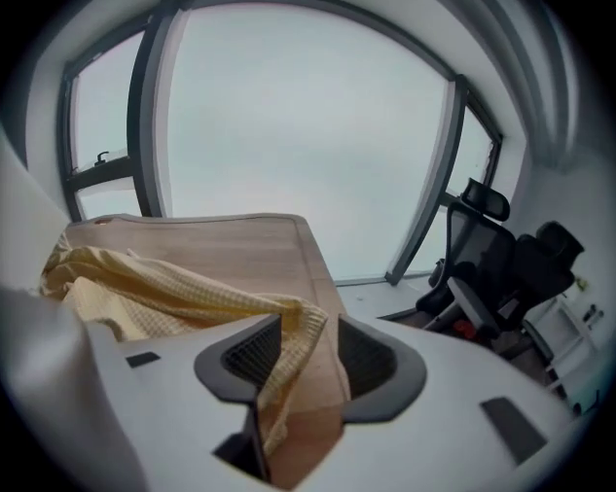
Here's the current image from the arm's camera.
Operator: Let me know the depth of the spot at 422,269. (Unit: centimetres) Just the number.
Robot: 131.5
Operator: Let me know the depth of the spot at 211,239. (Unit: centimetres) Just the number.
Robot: 25.5
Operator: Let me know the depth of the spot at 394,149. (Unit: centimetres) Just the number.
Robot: 65.1
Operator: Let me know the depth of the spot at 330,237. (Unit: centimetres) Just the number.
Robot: 90.2
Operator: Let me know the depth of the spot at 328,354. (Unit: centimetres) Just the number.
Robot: 12.5
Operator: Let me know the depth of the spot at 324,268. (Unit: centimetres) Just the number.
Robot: 23.5
